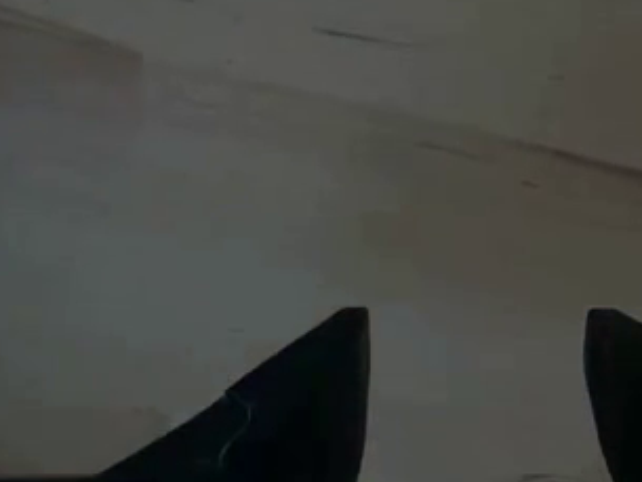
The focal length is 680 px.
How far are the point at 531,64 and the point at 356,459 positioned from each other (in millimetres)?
92

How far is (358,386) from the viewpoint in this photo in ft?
0.30

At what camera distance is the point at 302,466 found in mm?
69

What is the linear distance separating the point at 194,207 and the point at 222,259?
0.048ft

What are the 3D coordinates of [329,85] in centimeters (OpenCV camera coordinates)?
(0.2, -3.6, 15.8)

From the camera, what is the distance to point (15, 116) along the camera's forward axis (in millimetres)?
187

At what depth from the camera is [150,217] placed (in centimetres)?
18.2

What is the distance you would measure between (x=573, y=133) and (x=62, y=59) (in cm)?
12.6

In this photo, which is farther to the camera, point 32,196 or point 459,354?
point 32,196

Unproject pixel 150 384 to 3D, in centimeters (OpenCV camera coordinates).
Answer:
(-4.5, 3.9, 19.4)

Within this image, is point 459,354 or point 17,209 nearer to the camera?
point 459,354

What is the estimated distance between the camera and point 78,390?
203mm

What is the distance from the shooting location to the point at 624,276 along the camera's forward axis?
5.77 inches

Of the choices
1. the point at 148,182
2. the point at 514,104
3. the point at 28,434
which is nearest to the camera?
the point at 514,104

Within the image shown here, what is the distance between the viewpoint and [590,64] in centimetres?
13.8

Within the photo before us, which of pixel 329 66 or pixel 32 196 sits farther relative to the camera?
pixel 32 196

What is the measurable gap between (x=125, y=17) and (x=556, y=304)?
12.3 centimetres

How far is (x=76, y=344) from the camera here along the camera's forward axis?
19.9cm

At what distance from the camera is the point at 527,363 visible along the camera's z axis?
0.16m

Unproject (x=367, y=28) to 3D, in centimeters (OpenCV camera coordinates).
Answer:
(1.1, -4.8, 15.2)

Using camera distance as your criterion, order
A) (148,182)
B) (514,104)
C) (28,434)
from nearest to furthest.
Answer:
(514,104) → (148,182) → (28,434)

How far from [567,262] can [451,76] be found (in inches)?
1.94

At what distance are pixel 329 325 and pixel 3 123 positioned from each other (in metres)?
0.13
